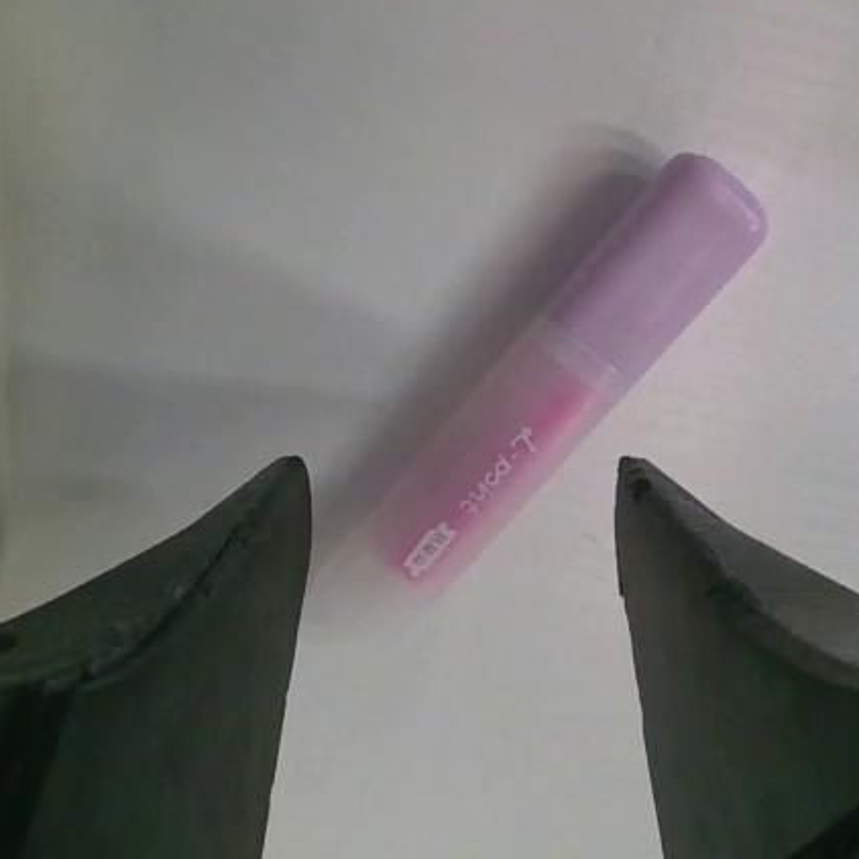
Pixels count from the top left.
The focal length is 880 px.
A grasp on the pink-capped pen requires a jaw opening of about 2.2 centimetres.
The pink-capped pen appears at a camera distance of 16.0 centimetres.
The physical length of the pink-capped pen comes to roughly 10.2 centimetres.
